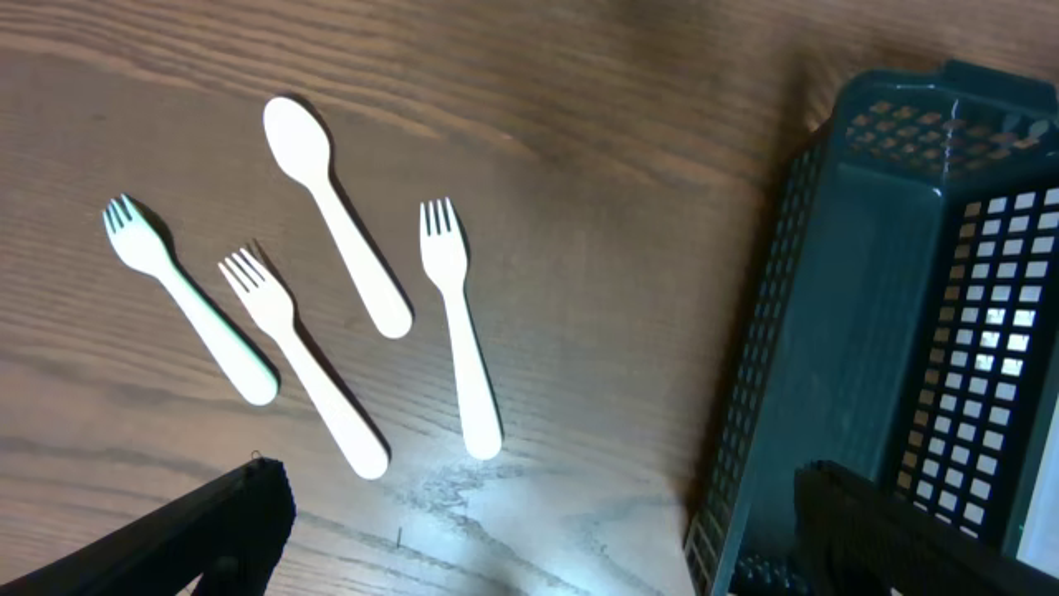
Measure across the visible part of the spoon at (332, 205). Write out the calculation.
True size: about 16.3 cm
Edges: (278, 97), (398, 337)
Apparent size = sqrt((398 - 278)^2 + (337 - 97)^2) = 268 px
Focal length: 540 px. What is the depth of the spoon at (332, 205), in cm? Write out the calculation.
Depth = focal length * true size / apparent size = 540 * 16.3 / 268 = 32.8 cm
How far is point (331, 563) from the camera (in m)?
0.33
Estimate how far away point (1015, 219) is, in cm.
27.9
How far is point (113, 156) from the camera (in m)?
0.33
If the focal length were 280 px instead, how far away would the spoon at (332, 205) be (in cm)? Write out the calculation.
Depth = focal length * true size / apparent size = 280 * 16.3 / 268 = 17.0 cm
